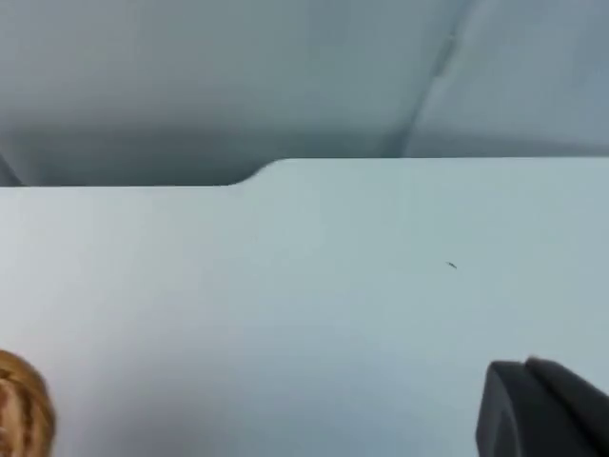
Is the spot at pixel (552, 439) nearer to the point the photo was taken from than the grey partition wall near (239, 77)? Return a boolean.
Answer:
true
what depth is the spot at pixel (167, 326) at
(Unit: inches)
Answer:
around 19.6 in
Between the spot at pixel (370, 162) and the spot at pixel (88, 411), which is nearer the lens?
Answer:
the spot at pixel (88, 411)
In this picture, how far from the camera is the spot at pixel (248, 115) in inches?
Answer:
around 21.8 in
